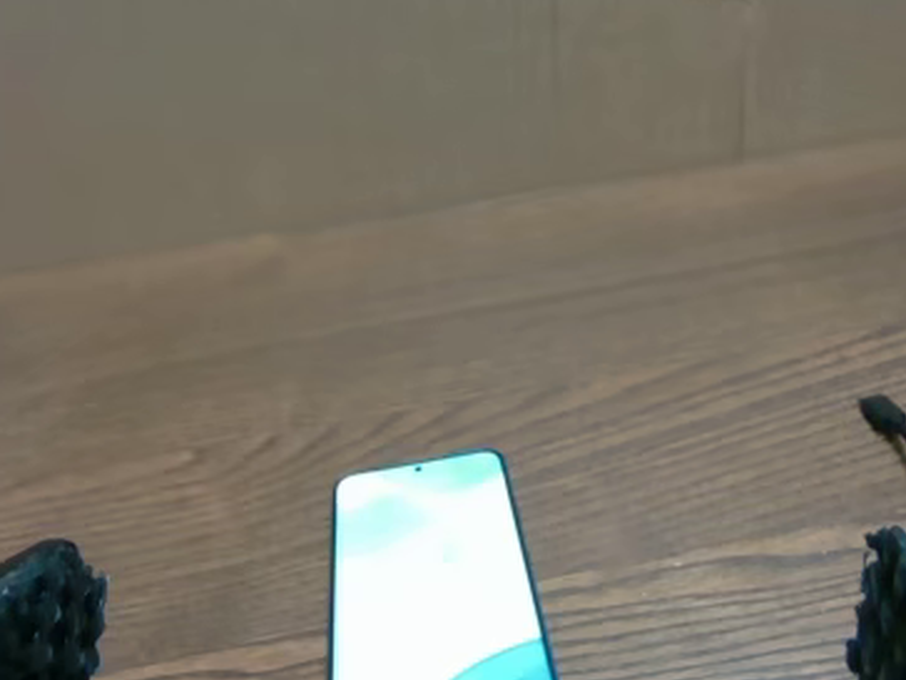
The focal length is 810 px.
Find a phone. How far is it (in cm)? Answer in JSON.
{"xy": [441, 666], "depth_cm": 26.9}
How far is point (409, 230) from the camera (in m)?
0.595
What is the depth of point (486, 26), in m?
0.578
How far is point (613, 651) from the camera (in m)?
0.277
